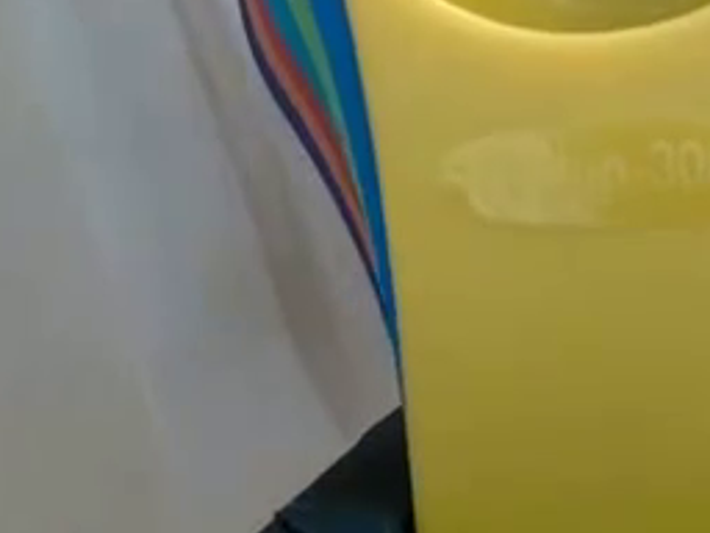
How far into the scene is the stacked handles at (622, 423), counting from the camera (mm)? That's 68 millimeters.
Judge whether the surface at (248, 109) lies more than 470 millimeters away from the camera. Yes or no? No
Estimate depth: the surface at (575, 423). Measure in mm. 69 millimeters or so.
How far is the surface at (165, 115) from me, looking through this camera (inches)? 7.8 inches or so.
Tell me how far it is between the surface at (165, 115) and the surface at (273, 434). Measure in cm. Close to 7.3 centimeters.
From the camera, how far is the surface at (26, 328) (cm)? 19.6 centimeters.
